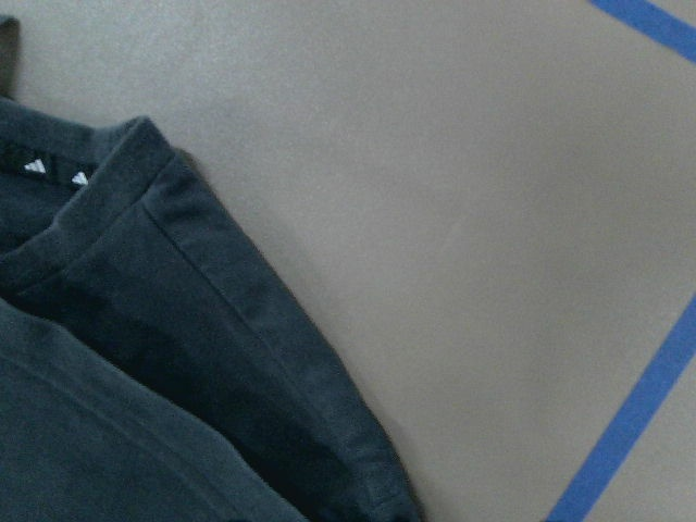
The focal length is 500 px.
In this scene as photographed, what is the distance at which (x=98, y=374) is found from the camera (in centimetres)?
16.9

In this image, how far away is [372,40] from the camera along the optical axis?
172 millimetres

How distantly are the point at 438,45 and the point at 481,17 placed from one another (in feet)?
0.055

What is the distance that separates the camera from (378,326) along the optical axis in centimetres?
17.0

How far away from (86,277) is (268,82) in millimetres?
92

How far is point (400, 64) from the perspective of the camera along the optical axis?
0.171 metres

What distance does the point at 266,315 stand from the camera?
170mm

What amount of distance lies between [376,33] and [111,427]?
162 mm

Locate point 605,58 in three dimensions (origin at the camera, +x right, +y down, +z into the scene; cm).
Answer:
(8.4, -6.6, 16.5)

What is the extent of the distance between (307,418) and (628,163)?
135 millimetres

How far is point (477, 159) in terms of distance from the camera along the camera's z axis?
168 mm

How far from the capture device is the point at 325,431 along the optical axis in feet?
0.550

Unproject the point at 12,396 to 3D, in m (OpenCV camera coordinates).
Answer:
(-0.116, 0.047, 0.173)

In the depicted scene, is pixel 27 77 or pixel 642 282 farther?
pixel 27 77

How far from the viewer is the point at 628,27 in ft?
0.542

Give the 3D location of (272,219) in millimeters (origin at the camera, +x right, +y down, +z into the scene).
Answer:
(-27, -14, 174)

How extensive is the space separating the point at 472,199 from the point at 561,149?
0.109 ft

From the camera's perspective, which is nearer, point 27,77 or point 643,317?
point 643,317

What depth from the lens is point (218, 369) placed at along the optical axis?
0.171 meters

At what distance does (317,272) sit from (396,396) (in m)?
0.049
